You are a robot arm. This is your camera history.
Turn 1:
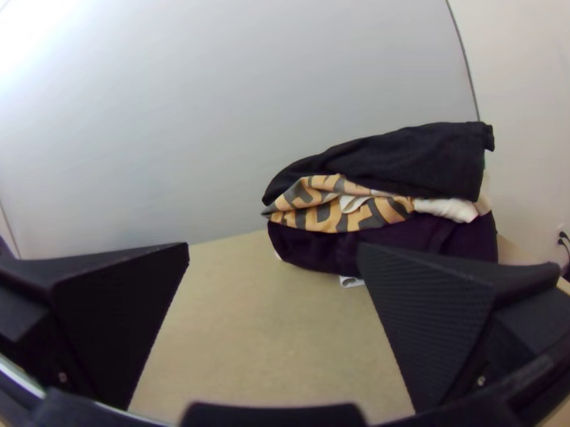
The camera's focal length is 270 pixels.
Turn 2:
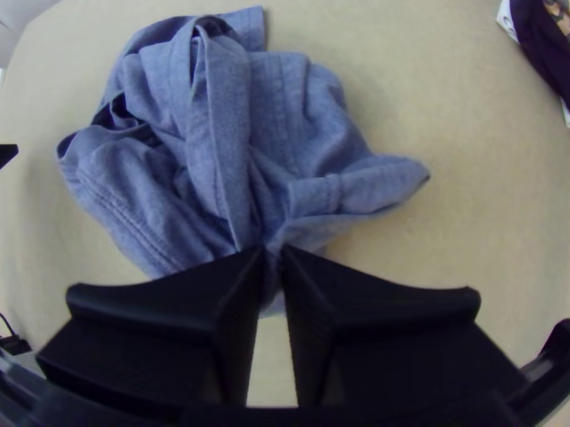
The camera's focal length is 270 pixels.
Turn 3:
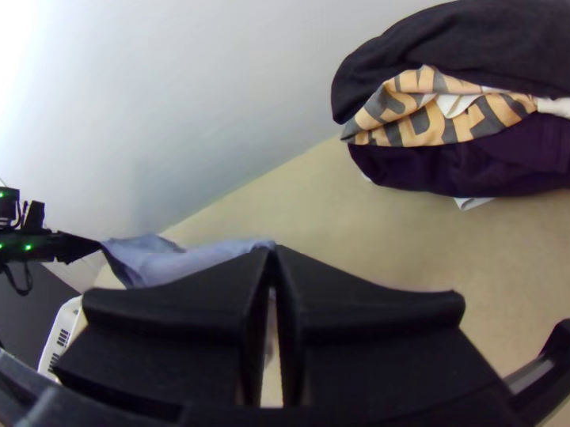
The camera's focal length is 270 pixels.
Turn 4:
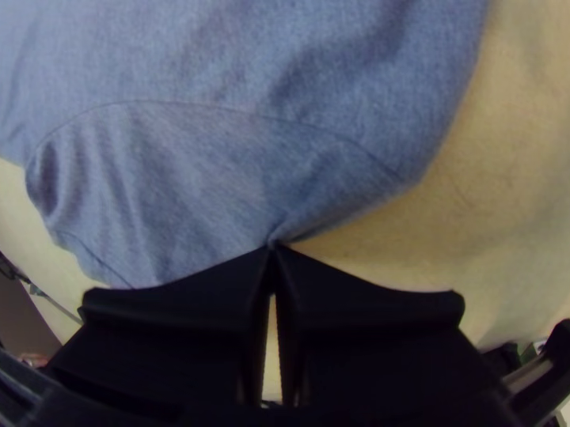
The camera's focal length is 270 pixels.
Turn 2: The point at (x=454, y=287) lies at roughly 18.4cm from the camera.
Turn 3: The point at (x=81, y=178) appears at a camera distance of 68.6cm.
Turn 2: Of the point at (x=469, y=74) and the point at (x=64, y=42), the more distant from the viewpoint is the point at (x=64, y=42).
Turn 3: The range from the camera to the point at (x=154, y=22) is 40.2cm.
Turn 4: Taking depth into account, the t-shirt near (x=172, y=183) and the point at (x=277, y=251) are 5.8cm apart.
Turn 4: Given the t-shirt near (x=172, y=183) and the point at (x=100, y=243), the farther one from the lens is the point at (x=100, y=243).
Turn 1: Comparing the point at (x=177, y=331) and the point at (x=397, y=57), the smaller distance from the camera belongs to the point at (x=177, y=331).
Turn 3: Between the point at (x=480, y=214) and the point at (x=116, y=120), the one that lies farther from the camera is the point at (x=116, y=120).
